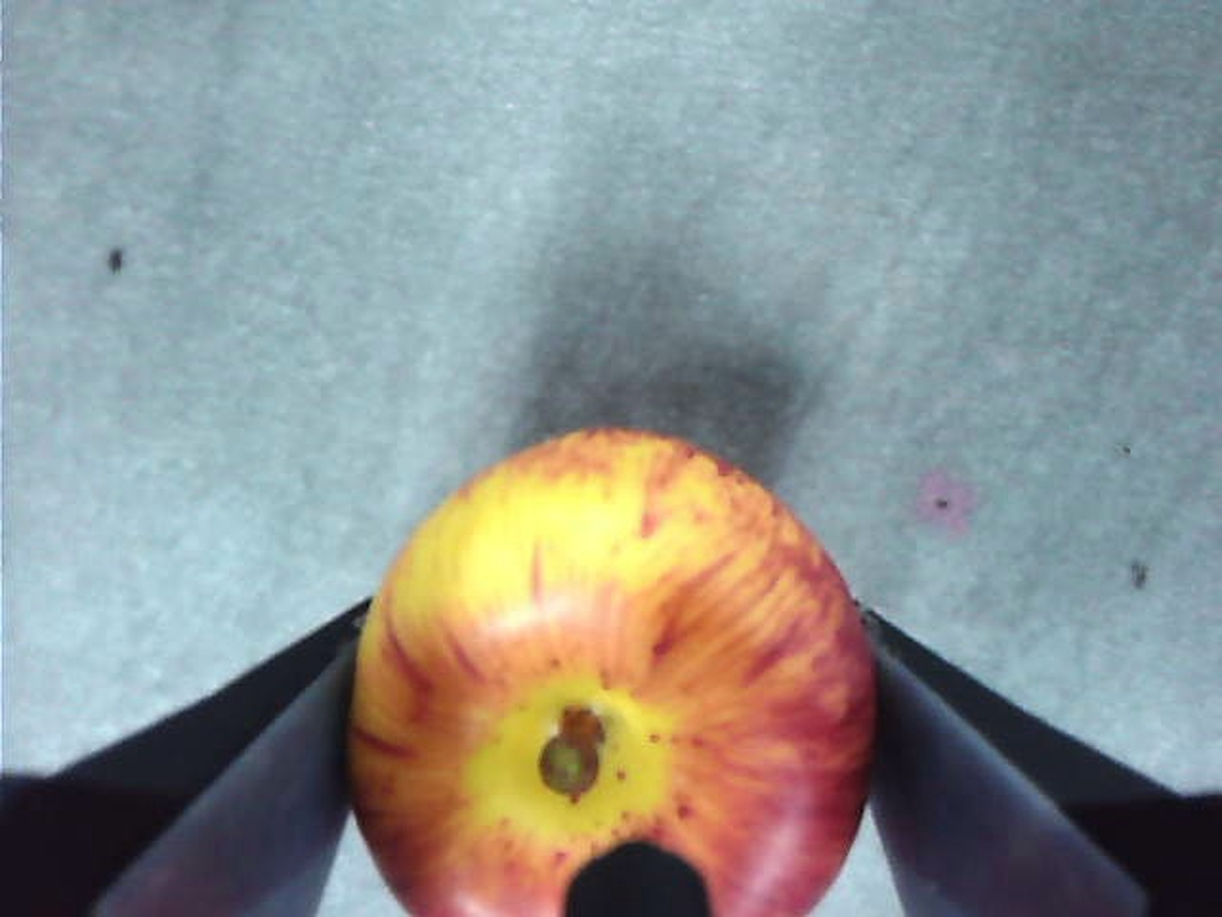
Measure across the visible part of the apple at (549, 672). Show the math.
Actual size ≈ 6.3 cm
Edge pixels: (358, 672), (873, 672)
Apparent size = 873 − 358 = 515 px
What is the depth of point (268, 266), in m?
0.161
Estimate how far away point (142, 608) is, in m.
0.166
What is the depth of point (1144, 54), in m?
0.154
